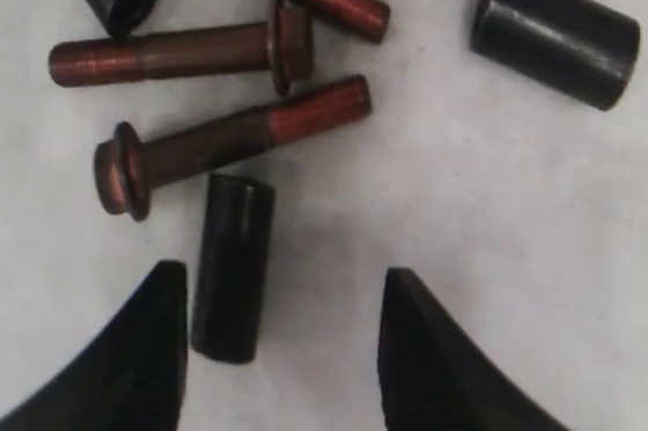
(1) Does the width of the black sleeve exceed 3 cm?
(1) No
(2) Yes
Solution: (1) No
(2) How much does the black sleeve measure along its longest side?
(1) 12.3 cm
(2) 7.4 cm
(3) 2.7 cm
(4) 4.5 cm
Solution: (4) 4.5 cm
(3) So how far away from us is the black sleeve in this picture?
(1) 7.2 cm
(2) 3.8 cm
(3) 13.9 cm
Solution: (3) 13.9 cm
